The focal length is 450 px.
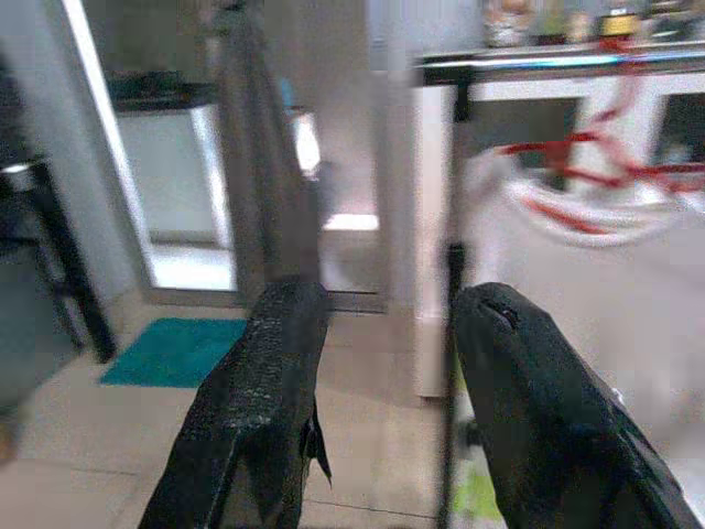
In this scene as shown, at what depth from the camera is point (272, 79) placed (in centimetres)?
104.7

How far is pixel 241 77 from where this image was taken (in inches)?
40.58

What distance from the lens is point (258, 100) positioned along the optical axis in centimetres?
104.6

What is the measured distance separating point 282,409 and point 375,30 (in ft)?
3.80

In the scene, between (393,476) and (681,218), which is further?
(393,476)

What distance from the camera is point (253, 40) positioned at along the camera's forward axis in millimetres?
1014

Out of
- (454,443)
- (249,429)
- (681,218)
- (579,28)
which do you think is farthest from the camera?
(579,28)

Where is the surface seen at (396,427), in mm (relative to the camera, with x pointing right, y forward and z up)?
(92, 1048, -378)

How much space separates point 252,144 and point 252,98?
4.17 inches

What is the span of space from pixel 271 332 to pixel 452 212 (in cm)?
37.5

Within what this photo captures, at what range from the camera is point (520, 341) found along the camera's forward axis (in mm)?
72

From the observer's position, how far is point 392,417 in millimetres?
1070

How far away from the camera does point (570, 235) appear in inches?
16.85

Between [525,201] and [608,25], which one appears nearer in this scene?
[525,201]

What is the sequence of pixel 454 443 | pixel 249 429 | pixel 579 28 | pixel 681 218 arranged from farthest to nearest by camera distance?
pixel 579 28 → pixel 454 443 → pixel 681 218 → pixel 249 429

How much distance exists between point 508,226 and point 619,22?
74.0cm

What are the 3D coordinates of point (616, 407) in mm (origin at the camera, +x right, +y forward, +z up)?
(36, 62, -20)

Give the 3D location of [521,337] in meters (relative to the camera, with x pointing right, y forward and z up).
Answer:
(0.027, 0.073, -0.012)

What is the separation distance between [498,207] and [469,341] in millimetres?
409

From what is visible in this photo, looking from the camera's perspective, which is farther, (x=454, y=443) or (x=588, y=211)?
(x=454, y=443)

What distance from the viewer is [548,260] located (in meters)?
0.45

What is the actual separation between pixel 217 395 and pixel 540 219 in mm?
437

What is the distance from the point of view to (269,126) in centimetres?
106.2
